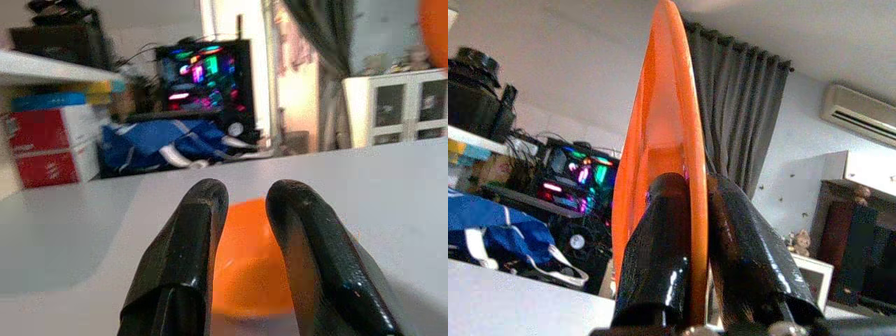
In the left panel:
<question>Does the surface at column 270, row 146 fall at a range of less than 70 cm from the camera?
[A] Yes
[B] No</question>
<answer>B</answer>
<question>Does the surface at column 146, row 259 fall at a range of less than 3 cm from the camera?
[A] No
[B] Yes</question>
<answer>A</answer>
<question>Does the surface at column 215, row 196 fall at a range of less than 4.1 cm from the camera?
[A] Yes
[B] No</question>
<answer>B</answer>
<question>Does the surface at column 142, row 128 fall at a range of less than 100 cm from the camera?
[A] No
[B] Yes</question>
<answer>B</answer>
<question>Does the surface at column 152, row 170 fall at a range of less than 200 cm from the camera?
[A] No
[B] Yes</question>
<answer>B</answer>
